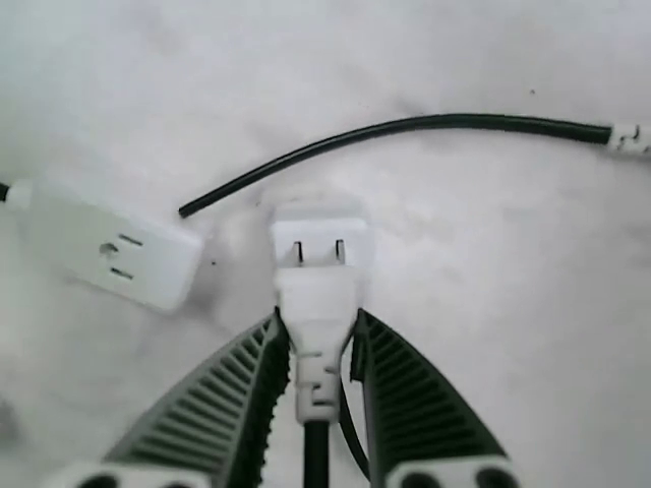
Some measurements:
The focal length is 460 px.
### What depth would a depth sensor at the camera report for the white plug near (315, 290)? In centimetres, please. Format: JSON
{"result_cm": 12.0}

### What depth would a depth sensor at the camera report for the spot at pixel (505, 333)? In centimetres, please. Format: JSON
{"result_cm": 15.2}

### What depth would a depth sensor at the camera report for the spot at pixel (477, 429)? In centimetres, please. Format: JSON
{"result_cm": 8.8}

